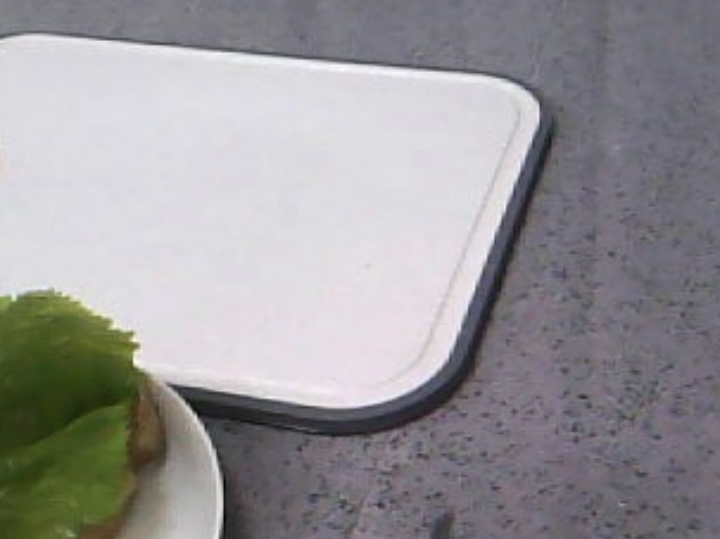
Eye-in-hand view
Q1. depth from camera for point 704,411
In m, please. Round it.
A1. 0.39 meters, roughly.

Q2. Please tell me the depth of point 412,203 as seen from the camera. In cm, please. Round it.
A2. 49 centimeters.

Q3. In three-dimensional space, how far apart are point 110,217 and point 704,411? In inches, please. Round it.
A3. Approximately 10 inches.

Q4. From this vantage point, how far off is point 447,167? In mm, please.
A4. About 510 millimeters from the camera.

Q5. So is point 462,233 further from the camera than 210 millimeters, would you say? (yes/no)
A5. Yes.

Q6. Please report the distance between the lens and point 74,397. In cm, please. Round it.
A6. Roughly 37 centimeters.

